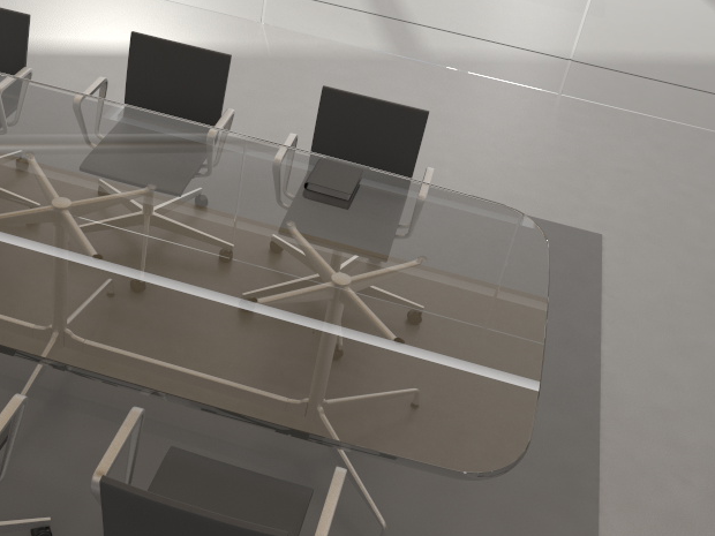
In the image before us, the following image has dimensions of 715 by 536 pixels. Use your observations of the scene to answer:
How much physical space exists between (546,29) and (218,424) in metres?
3.54

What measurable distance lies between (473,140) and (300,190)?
2304 millimetres

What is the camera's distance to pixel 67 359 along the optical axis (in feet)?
8.41

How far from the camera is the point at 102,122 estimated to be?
3.55 meters

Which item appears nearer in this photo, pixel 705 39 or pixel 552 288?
pixel 552 288

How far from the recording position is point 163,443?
3364 millimetres

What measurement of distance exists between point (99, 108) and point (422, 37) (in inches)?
118

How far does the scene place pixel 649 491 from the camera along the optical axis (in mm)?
3612

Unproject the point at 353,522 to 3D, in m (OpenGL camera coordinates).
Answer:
(-0.01, -0.80, -3.25)

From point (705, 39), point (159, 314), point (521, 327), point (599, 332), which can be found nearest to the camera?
point (159, 314)

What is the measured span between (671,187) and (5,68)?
341 centimetres

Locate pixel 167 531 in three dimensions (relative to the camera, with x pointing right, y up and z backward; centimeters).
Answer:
(-41, -58, -223)

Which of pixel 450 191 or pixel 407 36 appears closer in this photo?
pixel 450 191

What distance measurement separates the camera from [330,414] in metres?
2.58

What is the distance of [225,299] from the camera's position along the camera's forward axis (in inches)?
113

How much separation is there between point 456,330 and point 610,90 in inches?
142

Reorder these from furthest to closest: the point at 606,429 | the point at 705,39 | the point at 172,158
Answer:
1. the point at 705,39
2. the point at 606,429
3. the point at 172,158

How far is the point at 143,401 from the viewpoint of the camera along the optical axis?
3.50 metres

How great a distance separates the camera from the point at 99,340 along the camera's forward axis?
8.66 ft

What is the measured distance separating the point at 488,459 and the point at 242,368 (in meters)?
0.66

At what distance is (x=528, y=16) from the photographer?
5.98m

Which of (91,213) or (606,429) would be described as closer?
(91,213)

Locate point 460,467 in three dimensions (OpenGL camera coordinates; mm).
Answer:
(248, -483, -2514)
